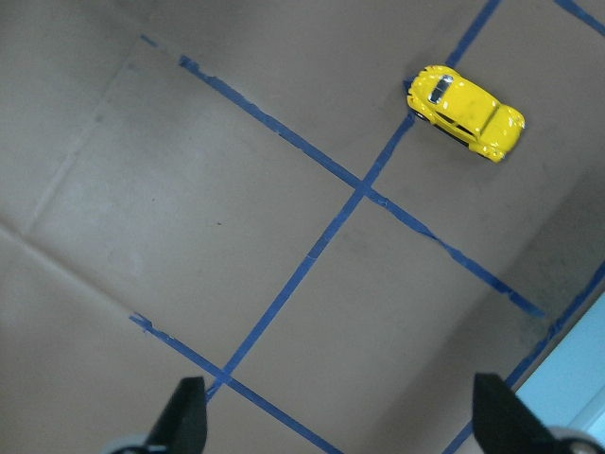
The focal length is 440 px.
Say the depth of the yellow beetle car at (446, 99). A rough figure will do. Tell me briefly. The camera is 37 cm from the yellow beetle car at (446, 99).
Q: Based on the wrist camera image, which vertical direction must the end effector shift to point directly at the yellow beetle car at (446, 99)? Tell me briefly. The gripper should go up.
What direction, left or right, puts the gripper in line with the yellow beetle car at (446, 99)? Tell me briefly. Looks like right.
